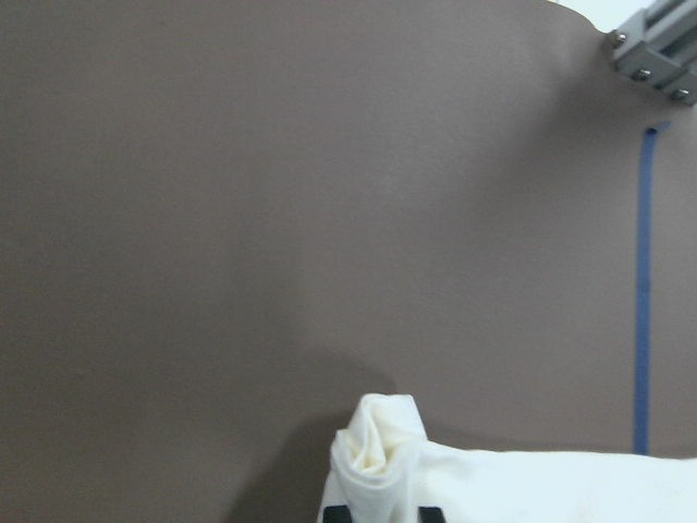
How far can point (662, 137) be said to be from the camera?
316 millimetres

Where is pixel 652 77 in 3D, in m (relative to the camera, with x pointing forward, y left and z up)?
(0.309, -0.186, 0.115)

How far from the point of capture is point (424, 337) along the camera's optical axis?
0.23 m

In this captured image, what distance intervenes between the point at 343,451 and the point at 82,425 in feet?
0.30

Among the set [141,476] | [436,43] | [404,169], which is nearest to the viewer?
[141,476]

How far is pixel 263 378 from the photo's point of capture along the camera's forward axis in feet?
0.65

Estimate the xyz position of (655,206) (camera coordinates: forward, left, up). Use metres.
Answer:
(0.298, -0.180, 0.034)

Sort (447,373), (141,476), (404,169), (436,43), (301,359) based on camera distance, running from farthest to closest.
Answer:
(436,43)
(404,169)
(447,373)
(301,359)
(141,476)

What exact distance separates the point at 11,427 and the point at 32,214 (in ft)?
0.25

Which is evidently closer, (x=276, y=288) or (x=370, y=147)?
(x=276, y=288)

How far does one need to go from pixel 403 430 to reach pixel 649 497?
14.0cm

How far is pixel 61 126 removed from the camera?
19.8cm

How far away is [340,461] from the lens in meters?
0.18

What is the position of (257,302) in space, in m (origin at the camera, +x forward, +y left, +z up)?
(0.205, 0.037, -0.015)

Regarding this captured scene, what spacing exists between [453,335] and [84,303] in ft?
0.50

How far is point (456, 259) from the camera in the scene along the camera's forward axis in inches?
9.54

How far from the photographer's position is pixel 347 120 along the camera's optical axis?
0.24 metres

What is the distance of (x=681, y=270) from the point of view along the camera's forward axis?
0.29m

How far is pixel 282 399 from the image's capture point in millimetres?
197

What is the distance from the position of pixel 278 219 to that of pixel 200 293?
4.5cm

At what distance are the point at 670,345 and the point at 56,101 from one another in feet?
1.04

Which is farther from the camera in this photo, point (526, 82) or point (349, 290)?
point (526, 82)

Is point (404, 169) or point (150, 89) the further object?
point (404, 169)
